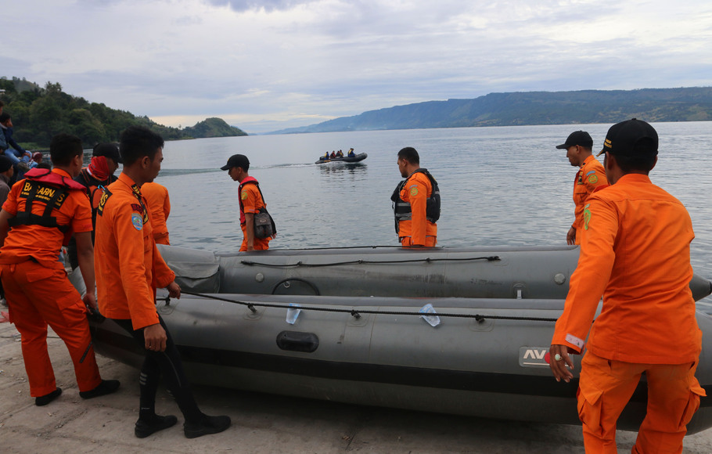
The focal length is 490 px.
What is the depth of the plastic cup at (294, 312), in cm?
327.0
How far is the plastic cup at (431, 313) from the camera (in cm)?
304.1
